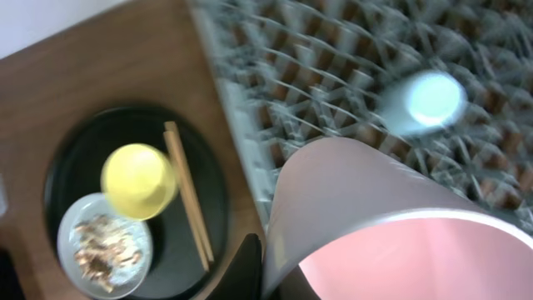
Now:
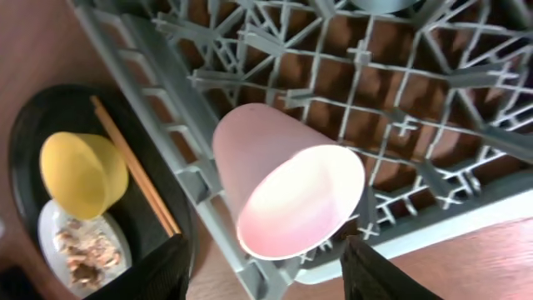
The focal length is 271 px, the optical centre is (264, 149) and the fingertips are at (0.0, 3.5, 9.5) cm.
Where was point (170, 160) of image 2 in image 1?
[257, 189]
